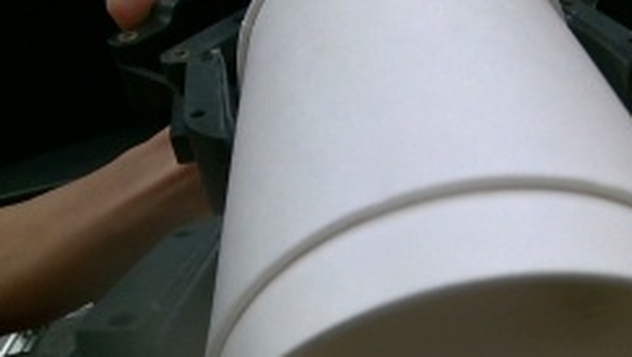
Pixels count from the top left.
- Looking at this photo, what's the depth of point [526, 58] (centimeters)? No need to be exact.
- 7cm
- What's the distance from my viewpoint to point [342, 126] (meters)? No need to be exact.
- 0.06m
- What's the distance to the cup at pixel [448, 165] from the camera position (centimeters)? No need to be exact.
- 5cm
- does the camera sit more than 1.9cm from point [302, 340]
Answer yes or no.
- yes
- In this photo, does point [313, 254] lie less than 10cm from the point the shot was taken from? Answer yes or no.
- yes
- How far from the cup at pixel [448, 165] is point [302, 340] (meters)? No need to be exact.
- 0.02m
